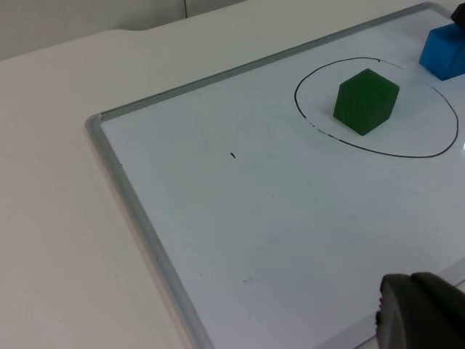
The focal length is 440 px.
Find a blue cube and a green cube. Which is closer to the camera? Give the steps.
Blue cube: at (443, 56), depth ≈ 60.3 cm
Green cube: at (367, 97), depth ≈ 51.2 cm
Compare the depths: 51.2 < 60.3
Closer: green cube
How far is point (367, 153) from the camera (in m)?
0.525
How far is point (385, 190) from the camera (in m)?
0.488
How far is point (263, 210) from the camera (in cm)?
47.3
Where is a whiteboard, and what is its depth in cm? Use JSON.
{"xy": [278, 214], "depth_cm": 47.0}
